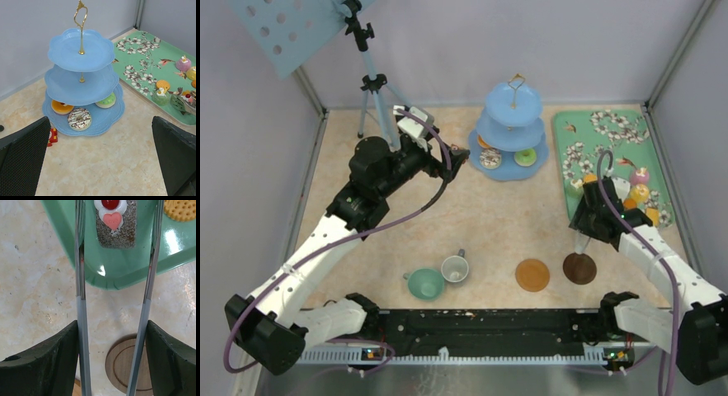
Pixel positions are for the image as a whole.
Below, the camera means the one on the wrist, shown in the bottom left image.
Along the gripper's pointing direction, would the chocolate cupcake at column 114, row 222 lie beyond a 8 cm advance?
no
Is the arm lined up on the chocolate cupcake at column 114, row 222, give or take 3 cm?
no
